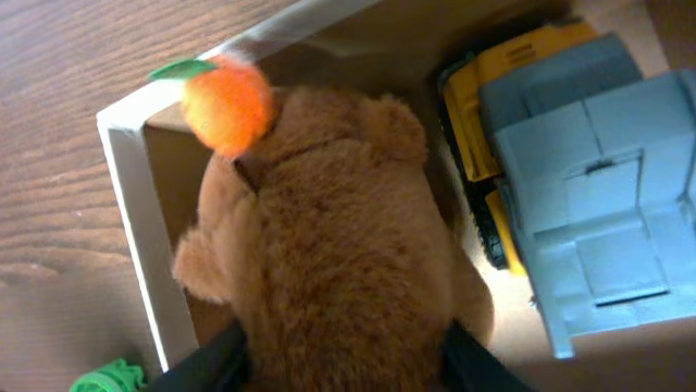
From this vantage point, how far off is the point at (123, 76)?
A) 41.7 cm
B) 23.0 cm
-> B
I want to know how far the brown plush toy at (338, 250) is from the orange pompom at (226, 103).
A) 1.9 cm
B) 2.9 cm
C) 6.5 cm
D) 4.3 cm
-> D
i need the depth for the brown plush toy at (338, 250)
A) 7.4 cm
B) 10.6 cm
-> A
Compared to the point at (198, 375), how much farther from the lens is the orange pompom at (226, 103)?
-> 2.2 cm.
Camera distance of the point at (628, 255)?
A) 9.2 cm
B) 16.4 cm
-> A
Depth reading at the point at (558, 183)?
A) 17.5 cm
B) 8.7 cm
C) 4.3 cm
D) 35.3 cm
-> B
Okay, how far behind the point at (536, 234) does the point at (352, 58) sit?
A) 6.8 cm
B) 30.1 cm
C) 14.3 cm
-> A
